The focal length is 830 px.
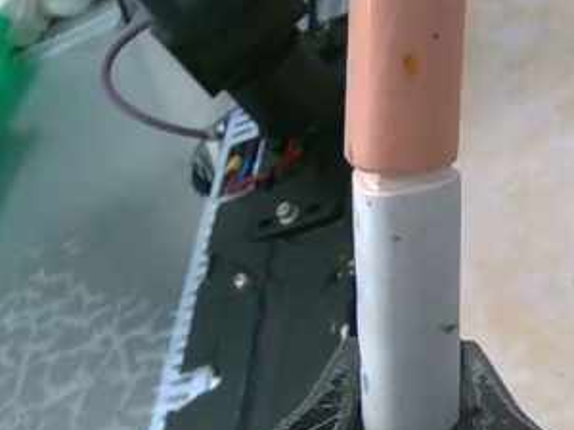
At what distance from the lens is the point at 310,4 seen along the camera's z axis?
625 mm

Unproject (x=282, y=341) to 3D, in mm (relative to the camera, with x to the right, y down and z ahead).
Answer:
(-1, 70, 466)

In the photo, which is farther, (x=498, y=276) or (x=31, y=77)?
(x=31, y=77)

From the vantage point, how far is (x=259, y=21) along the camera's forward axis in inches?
19.07

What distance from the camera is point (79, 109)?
0.80 m

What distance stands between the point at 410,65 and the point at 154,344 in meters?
0.46

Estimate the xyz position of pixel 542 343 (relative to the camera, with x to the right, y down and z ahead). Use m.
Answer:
(0.118, 0.059, 0.368)

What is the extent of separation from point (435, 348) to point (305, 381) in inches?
13.81

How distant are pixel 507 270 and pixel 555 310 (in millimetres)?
39

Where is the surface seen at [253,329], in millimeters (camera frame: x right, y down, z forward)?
(-17, 66, 483)

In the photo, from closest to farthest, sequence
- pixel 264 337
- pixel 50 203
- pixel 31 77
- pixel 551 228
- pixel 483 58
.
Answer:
pixel 551 228 → pixel 264 337 → pixel 483 58 → pixel 50 203 → pixel 31 77

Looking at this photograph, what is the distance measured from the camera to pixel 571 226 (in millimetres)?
398

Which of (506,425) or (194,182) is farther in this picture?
(194,182)

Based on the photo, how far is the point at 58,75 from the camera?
87.3 cm

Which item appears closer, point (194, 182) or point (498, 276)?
point (498, 276)

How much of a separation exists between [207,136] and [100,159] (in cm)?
12.3

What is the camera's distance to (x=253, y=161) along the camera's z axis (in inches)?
22.92

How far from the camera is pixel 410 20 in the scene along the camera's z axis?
0.08 meters

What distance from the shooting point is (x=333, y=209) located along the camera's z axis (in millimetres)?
499

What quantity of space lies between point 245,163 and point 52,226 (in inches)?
7.58

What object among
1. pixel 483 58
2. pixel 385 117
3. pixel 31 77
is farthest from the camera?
pixel 31 77

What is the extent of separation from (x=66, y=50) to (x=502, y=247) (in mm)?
615

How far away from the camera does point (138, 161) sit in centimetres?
67.7
